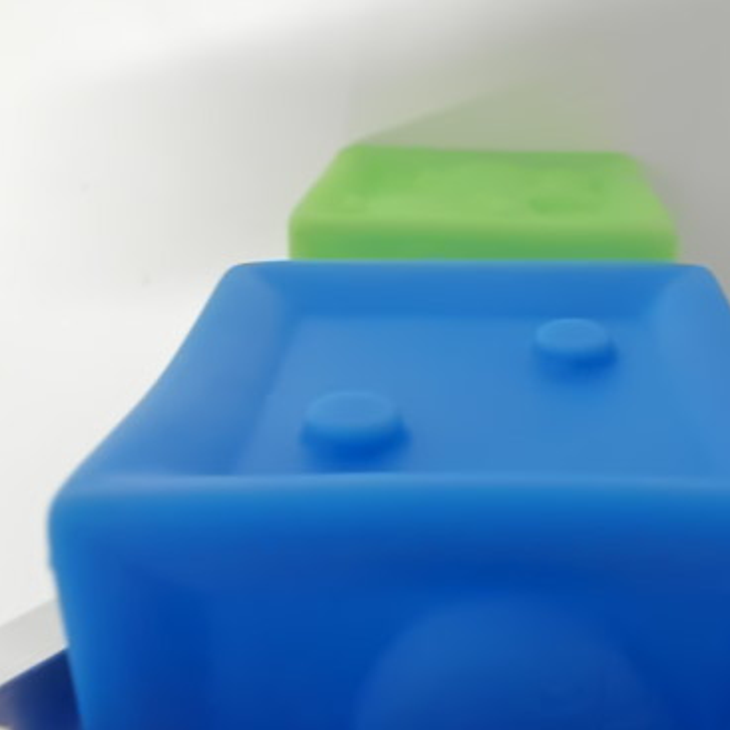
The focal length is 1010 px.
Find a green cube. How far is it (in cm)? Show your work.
Position in the image: (385, 202)
Endpoints: (302, 202), (661, 204)
Span in the image = sqrt((661 - 302)^2 + (204 - 202)^2) = 359 px
Actual span ≈ 5.3 cm
Distance = focal length * actual span / span in the image = 1010 * 5.3 / 359 = 14.9 cm
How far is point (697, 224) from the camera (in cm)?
18.6
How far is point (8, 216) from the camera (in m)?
0.19
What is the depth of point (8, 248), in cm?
18.8
